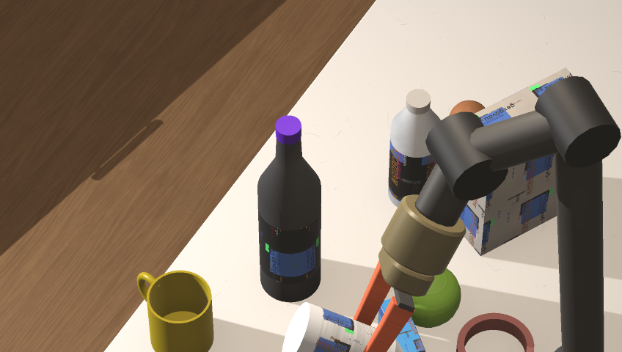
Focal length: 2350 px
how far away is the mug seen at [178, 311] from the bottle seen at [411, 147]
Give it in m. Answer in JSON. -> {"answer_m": 0.35}
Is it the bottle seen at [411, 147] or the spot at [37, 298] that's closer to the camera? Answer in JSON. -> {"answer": "bottle seen at [411, 147]"}
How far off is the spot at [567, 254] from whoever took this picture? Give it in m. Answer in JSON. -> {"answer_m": 2.44}
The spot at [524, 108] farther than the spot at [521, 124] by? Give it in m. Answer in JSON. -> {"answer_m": 0.56}
